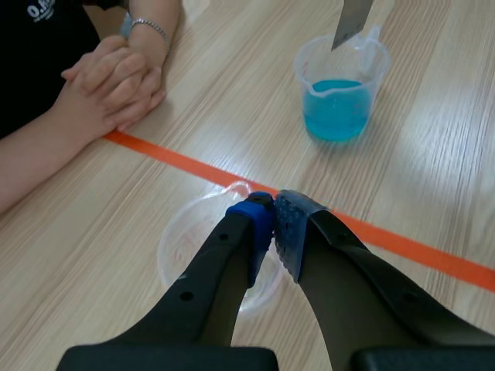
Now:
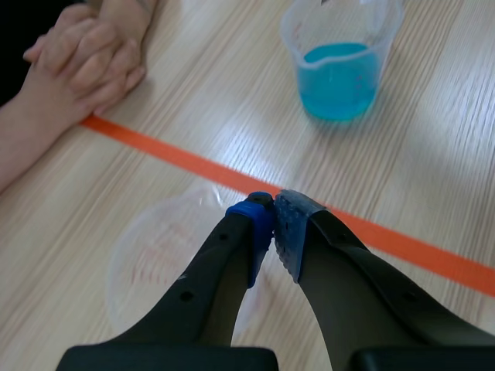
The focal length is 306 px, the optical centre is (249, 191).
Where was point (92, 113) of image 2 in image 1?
[116, 128]
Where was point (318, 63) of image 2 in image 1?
[325, 93]
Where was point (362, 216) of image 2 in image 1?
[359, 218]
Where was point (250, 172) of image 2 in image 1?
[262, 182]
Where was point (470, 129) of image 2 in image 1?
[443, 151]
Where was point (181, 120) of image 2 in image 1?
[199, 137]
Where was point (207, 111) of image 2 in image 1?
[222, 130]
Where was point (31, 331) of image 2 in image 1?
[59, 319]
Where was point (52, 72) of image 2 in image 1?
[88, 91]
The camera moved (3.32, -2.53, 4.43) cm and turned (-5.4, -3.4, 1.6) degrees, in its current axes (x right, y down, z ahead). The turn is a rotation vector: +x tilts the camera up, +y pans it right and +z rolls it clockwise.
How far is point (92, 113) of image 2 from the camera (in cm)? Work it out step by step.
Match in image 1: (116, 128)
Lens distortion: small
With the camera's turn undone = (116, 128) rotated by (5.4, 3.4, -1.6) degrees = (132, 103)
Shift in x = 132 − 92 = 40 px
Pixels from centre = 132 − 249 = -117 px
Depth = (focal length × move right − pixels from centre × move ahead) ÷ shift = (306 × 3.32 − (-117) × 4.43) ÷ 40 = (1015.92 − (-518.31)) ÷ 40 = 1534.23 ÷ 40 = 38.4 cm
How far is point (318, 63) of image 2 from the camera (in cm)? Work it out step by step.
Match in image 1: (325, 93)
Lens distortion: small
With the camera's turn undone = (325, 93) rotated by (5.4, 3.4, -1.6) degrees = (344, 56)
Shift in x = 344 − 318 = 26 px
Pixels from centre = 344 − 249 = 95 px
Depth = (focal length × move right − pixels from centre × move ahead) ÷ shift = (306 × 3.32 − 95 × 4.43) ÷ 26 = (1015.92 − 420.85) ÷ 26 = 595.07 ÷ 26 = 22.9 cm
